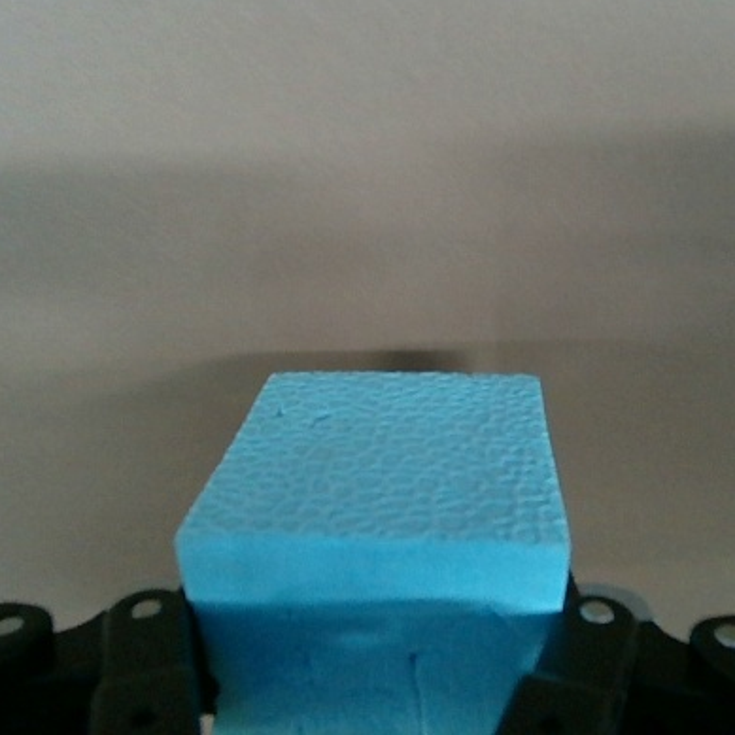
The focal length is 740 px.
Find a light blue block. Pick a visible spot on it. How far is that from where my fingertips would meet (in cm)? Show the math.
Where the fingertips would meet: at (394, 566), depth ~ 16.4 cm
Light blue block: at (373, 541), depth ~ 10.6 cm
Ahead = object depth - fingertip depth = 10.6 - 16.4 = -5.8 cm
Right of the fingertips ~ 0.1 cm
Down from the fingertips ~ -2.6 cm
Straight-line distance = sqrt(ahead**2 + right**2 + down**2) = sqrt((-5.8)**2 + 0.1**2 + (-2.6)**2) = 6.4 cm
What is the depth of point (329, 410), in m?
0.14
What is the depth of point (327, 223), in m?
0.18
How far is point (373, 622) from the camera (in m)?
0.11
